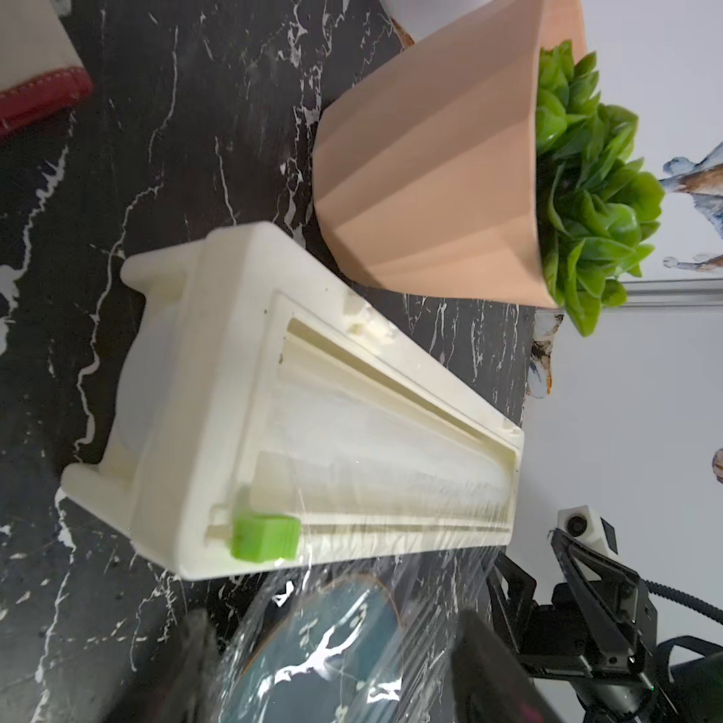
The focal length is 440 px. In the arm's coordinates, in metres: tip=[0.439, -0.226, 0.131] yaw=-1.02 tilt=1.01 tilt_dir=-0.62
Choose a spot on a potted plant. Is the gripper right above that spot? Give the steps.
Potted plant: pixel (434, 176)
Spot straight below the gripper: (222, 580)
Error right in the image: about 0.117 m
Error up in the image: about 0.121 m
Image right, in the arm's axes = (cos(yaw), sin(yaw)) = (cos(-1.02), sin(-1.02)) = (0.523, -0.852)
Image up, in the arm's axes = (-sin(yaw), cos(yaw)) = (0.852, 0.523)
Move = error right * image right + error up * image up = 0.117 * (0.523, -0.852) + 0.121 * (0.852, 0.523) = (0.164, -0.036) m
New position = tip + move = (0.439, -0.226) + (0.164, -0.036) = (0.603, -0.262) m
Length of the move = sqrt(0.164^2 + (-0.036)^2) = 0.168 m
Lined up (within 0.02 m)? 0.168 >= 0.02, so no
